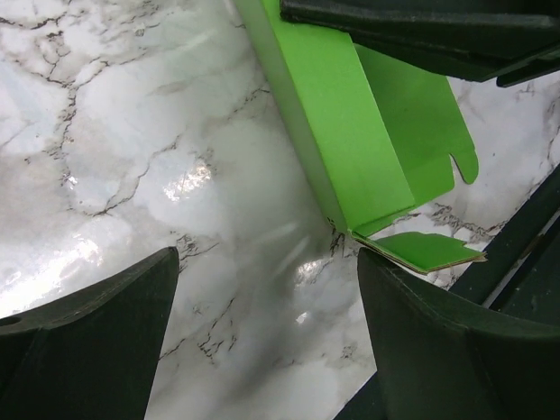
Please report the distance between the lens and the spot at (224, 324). ~16.5 cm
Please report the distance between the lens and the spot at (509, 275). ~23.6 cm
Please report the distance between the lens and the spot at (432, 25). ~10.4 cm
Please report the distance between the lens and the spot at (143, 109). ~17.0 cm
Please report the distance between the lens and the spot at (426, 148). ~22.5 cm
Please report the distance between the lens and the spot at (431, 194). ~22.1 cm
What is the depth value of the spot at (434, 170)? ~22.5 cm
